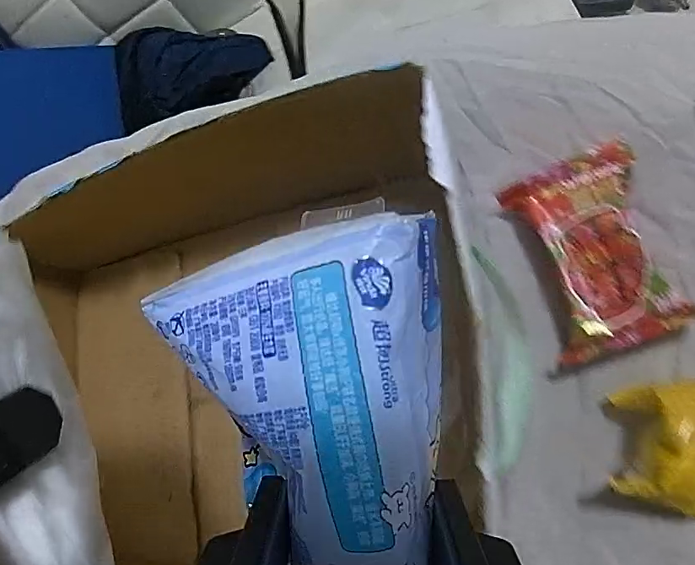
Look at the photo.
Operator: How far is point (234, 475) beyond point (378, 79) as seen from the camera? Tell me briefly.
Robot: My estimate is 9.5 centimeters.
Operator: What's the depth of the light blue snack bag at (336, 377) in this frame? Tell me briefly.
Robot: It's roughly 9.1 centimeters from the lens.
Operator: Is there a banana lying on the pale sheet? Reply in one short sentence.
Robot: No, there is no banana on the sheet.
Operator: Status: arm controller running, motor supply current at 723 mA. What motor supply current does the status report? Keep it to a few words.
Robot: 723 mA
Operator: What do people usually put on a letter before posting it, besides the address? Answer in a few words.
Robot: A postage stamp
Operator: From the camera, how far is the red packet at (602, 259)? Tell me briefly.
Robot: Roughly 24.7 centimeters.
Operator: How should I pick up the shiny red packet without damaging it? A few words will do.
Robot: Gently, without crushing it
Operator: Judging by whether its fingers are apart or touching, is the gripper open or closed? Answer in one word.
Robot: Open
